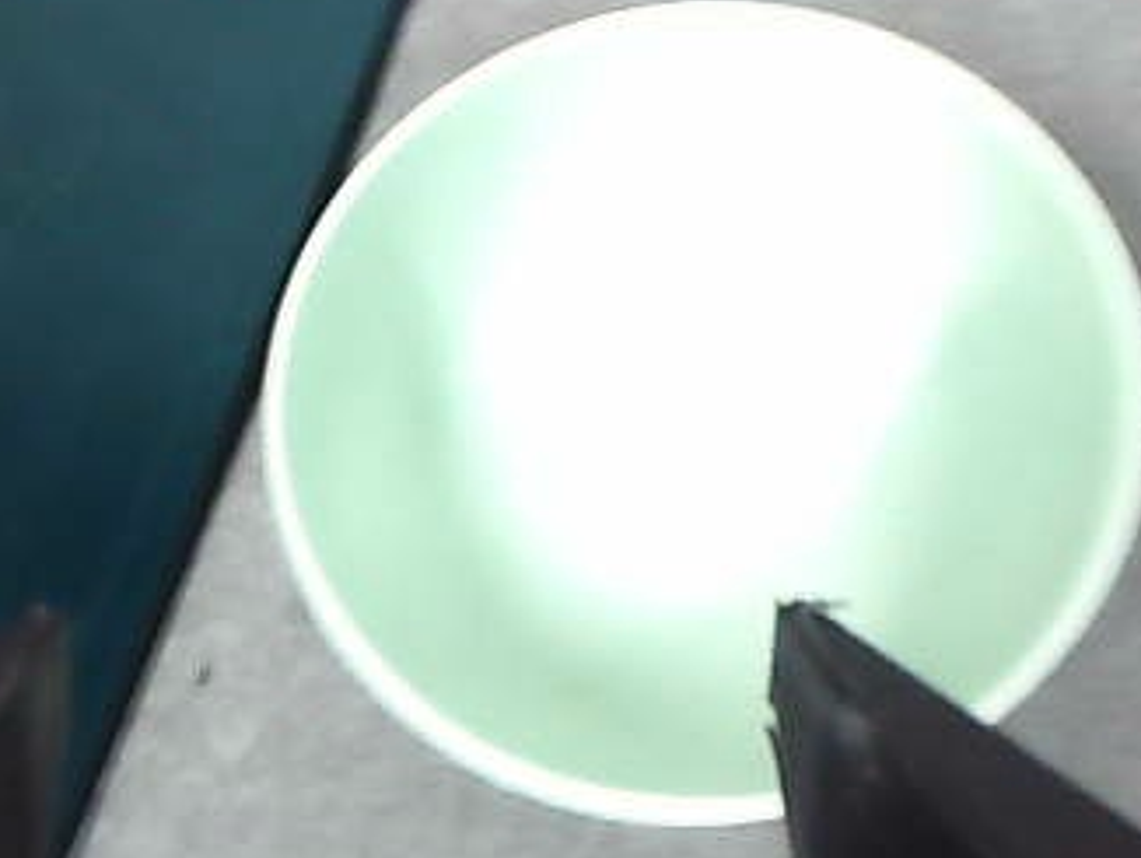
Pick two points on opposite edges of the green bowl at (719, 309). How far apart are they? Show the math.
Actual size ≈ 14.4 cm
Edge pixels: (299, 584), (1111, 223)
Size in pixels = √((1111 − 299)² + (584 − 223)²) = 889 px
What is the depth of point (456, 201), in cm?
30.8
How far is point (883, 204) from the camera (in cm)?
30.0
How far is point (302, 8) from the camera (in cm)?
36.1
